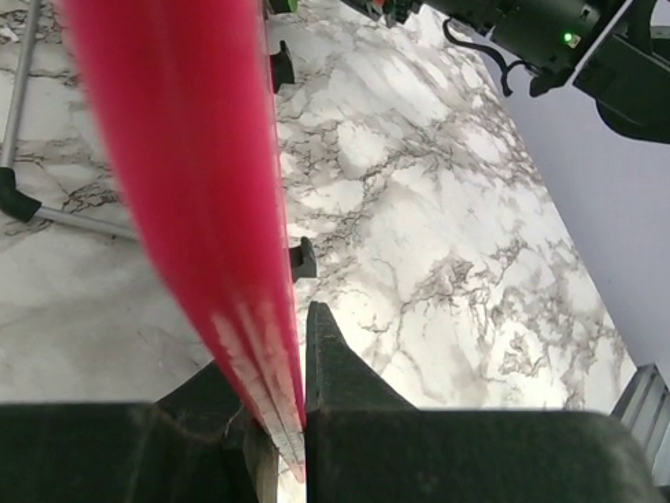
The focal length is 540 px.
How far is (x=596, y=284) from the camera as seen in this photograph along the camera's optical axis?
743 millimetres

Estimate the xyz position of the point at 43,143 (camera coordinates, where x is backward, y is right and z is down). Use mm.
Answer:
(-249, -139, -51)

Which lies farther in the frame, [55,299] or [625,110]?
[625,110]

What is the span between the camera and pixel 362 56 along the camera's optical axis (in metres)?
0.510

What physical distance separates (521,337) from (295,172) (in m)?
0.282

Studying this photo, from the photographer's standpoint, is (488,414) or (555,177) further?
(555,177)

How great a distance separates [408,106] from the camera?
540 millimetres

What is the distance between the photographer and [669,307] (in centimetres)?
69.7

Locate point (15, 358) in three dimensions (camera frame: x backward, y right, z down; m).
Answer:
(-0.207, -0.126, 0.042)

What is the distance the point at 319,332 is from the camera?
11.7cm

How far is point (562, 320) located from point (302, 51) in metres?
0.399

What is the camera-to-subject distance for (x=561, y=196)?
74.9 cm

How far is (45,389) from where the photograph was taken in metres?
0.210

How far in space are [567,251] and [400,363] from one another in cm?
42.1

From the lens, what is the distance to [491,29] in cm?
33.3

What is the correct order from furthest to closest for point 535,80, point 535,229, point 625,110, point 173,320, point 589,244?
point 589,244 > point 535,229 > point 535,80 > point 625,110 > point 173,320

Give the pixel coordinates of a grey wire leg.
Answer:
(18, 103)

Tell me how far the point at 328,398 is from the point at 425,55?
23.79 inches
